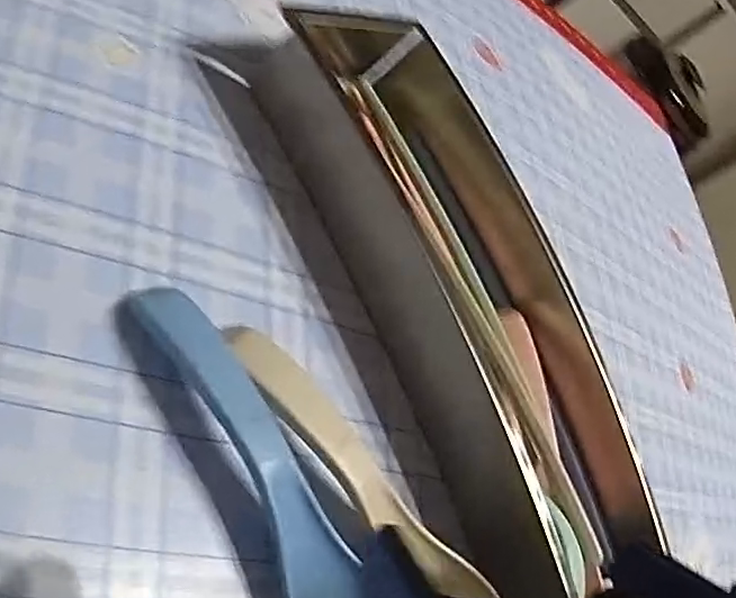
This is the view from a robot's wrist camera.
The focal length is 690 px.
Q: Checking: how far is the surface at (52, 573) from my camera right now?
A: 5.8 in.
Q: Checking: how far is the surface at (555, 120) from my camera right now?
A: 19.5 in.
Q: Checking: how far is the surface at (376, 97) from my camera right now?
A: 12.9 in.
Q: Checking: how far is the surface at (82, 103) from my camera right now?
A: 8.4 in.
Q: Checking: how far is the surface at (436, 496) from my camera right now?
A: 9.9 in.
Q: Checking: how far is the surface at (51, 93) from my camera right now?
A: 8.1 in.
